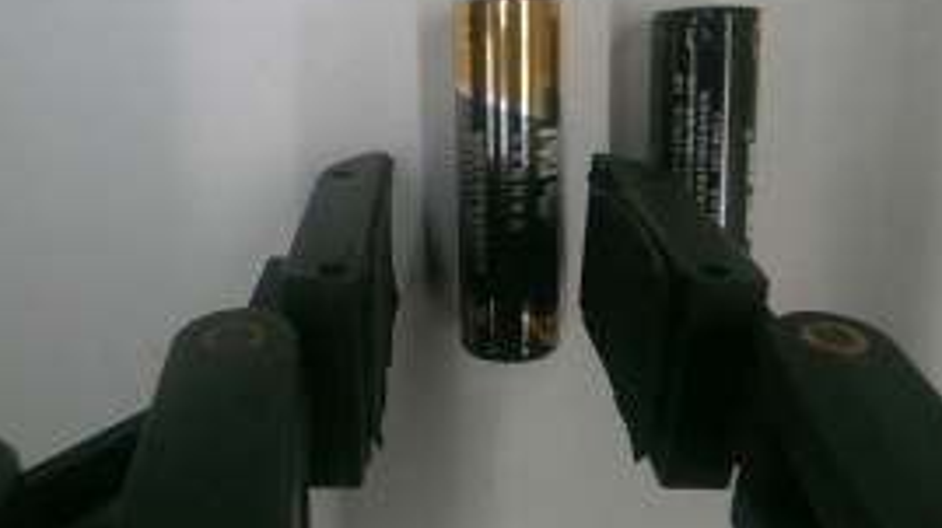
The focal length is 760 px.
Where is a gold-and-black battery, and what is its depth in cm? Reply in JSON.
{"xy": [506, 176], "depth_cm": 8.9}
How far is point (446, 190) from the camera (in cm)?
11.3
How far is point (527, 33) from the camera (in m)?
0.09
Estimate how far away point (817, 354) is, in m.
0.06
